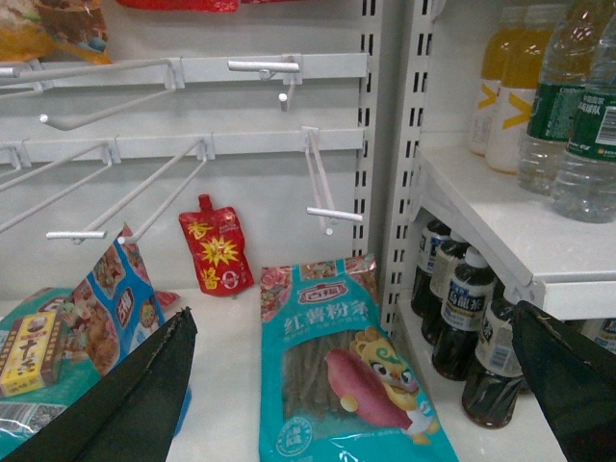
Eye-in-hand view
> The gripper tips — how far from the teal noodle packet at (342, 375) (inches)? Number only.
15.0
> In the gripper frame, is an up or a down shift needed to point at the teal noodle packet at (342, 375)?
down
